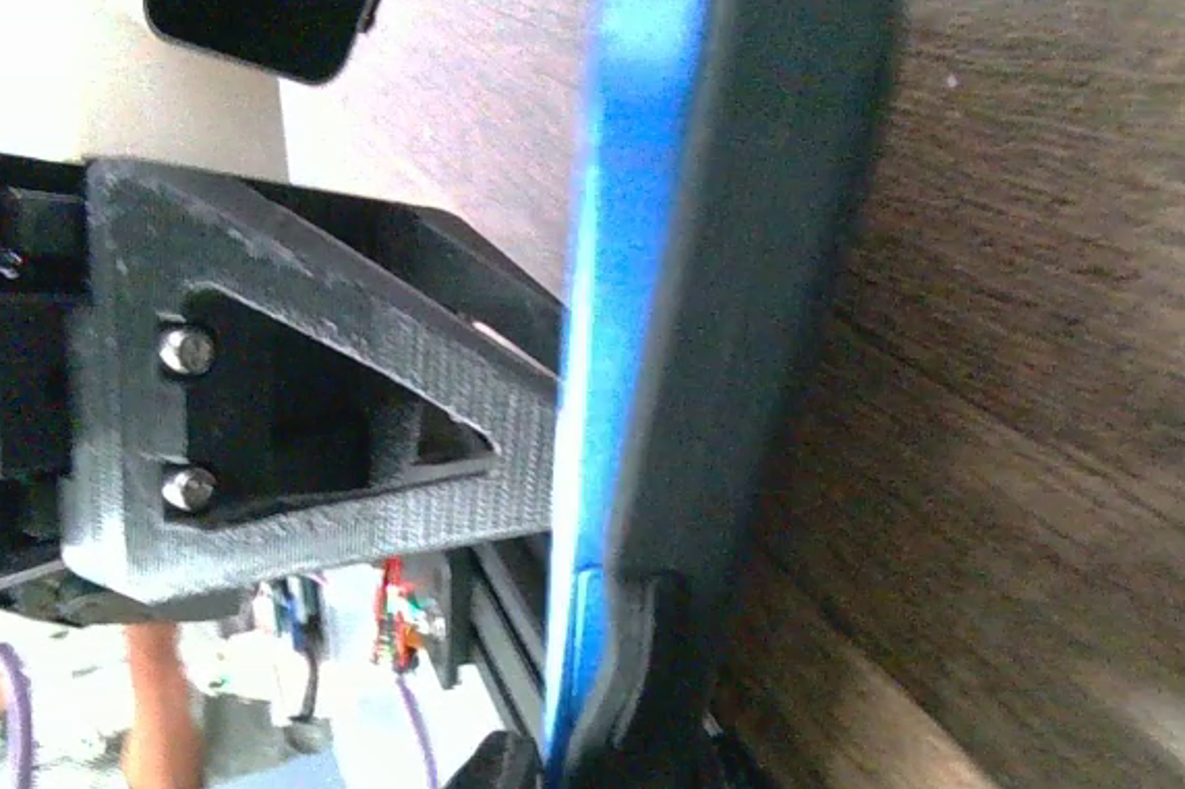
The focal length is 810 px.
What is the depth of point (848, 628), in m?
0.12
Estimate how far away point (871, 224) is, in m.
0.10
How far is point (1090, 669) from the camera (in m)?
0.08
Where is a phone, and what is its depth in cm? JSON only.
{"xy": [297, 34], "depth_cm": 14.4}
